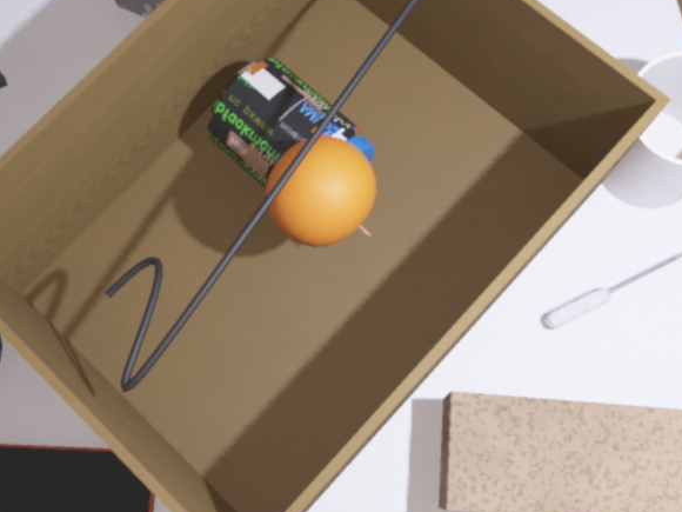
Work out how far the box at pixel [590, 463] is from the phone at pixel [54, 493]. Round it.

0.40 m.

Between the box at pixel [590, 463] and point [637, 248], which is at greater depth?

Point [637, 248].

The phone at pixel [54, 493] — depth? Round it.

0.66 m.

Say the depth of point [528, 233]. Round it.

0.71 m.

How big is the depth gap between point [274, 414] and point [66, 384]? Round it.

0.15 m.

Find the difference in distance from the camera, point [656, 199] versus point [311, 218]. Round it.

0.12 m.

Point [394, 319] is how far from the camera? Round it.

0.70 m.

how far between point [528, 233] and point [656, 199]
Round it.

0.10 m.

